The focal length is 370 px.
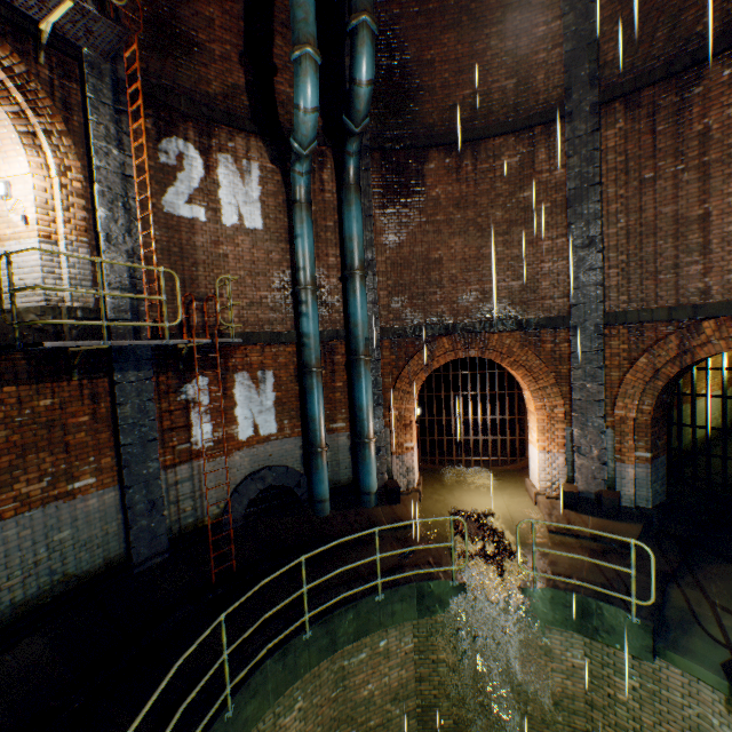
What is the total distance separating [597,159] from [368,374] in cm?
725

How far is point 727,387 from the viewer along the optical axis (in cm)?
1393

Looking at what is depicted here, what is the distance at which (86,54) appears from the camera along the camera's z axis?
6.32 m

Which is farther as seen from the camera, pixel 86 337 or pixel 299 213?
pixel 299 213

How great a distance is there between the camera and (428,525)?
9.03 meters

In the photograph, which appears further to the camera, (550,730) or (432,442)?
(432,442)

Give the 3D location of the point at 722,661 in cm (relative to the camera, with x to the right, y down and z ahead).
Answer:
(522, 433, 536)

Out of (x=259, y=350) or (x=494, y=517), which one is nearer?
(x=259, y=350)

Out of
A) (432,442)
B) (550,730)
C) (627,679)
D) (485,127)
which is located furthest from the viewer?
(432,442)

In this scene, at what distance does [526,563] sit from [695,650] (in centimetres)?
256

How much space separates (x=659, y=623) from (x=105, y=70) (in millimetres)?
13526

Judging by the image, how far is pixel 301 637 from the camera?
18.9 ft

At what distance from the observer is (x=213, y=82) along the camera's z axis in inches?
321

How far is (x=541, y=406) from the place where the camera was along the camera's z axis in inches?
375

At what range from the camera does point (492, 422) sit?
63.0 feet

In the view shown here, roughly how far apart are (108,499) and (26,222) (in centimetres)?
483

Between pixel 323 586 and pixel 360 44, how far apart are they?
10326 mm

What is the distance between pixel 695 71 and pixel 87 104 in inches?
454

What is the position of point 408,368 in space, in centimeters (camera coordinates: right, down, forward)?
(117, 8, 1000)

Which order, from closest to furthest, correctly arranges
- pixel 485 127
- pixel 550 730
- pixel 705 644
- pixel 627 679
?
pixel 705 644 → pixel 627 679 → pixel 550 730 → pixel 485 127

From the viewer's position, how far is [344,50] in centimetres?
909

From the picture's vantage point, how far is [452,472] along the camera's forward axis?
42.3ft

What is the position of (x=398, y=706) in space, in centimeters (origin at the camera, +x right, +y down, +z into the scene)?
(64, 666, 717)
